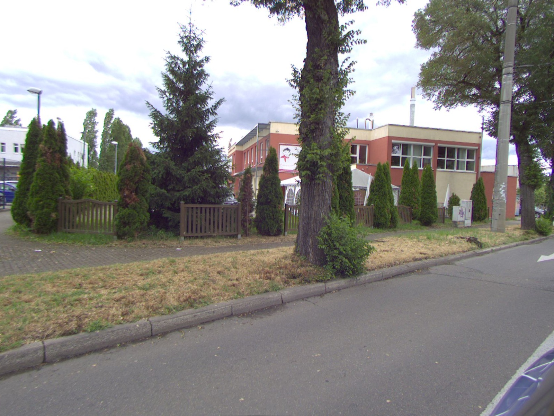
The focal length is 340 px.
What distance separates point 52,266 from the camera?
5.63 metres

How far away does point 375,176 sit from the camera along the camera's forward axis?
16.7 meters

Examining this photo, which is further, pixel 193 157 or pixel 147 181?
pixel 193 157

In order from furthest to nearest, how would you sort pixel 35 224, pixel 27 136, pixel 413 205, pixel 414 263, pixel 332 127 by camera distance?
pixel 413 205 → pixel 27 136 → pixel 35 224 → pixel 414 263 → pixel 332 127

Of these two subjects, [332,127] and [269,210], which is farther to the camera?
[269,210]

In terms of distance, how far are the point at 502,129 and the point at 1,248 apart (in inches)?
772

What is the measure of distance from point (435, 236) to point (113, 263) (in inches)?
419

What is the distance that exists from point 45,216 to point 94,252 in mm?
3103

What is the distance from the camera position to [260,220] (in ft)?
39.1

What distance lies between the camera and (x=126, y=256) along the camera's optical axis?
24.9ft

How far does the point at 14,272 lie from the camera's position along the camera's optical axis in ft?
18.6

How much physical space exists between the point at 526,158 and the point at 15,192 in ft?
74.8

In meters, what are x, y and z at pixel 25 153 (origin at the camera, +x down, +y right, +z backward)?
(-1.61, -7.71, -10.05)

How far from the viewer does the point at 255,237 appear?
11.2 metres

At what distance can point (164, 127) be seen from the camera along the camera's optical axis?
1129cm

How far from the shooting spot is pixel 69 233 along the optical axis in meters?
9.50

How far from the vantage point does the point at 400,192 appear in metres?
21.0

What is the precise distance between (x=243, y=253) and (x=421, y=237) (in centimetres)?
729

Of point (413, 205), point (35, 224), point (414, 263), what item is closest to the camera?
point (414, 263)

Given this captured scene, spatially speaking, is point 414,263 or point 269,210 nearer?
point 414,263

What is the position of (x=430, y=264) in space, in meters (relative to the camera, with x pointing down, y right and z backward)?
(1.35, 3.80, -8.80)

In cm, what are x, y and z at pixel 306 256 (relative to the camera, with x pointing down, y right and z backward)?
(89, 55, -665)

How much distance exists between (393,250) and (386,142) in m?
19.5
